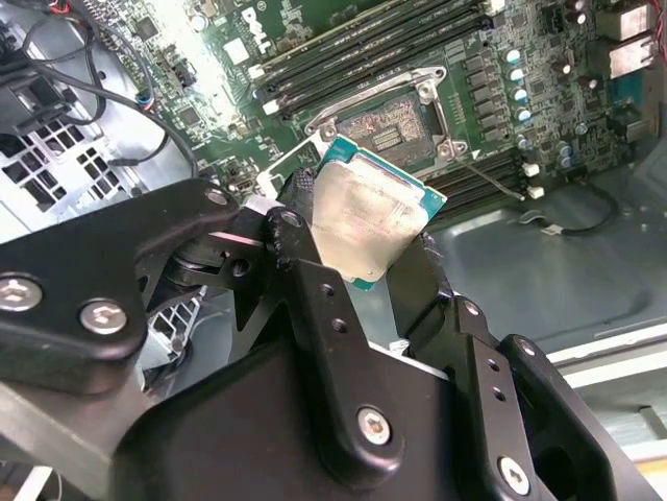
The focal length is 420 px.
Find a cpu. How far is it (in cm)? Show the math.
Pixel: (370, 223)
Edge pixels: (313, 186), (406, 244)
Apparent size = √((406 − 313)² + (244 − 186)²) = 110 px
Actual size ≈ 4.1 cm
Distance from the camera = focal length × actual size ÷ apparent size = 420 × 4.1 ÷ 110 = 15.7 cm
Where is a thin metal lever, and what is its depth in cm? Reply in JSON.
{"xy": [501, 186], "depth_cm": 31.4}
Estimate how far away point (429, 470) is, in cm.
6.8
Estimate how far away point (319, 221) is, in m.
0.15
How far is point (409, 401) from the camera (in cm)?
7.9
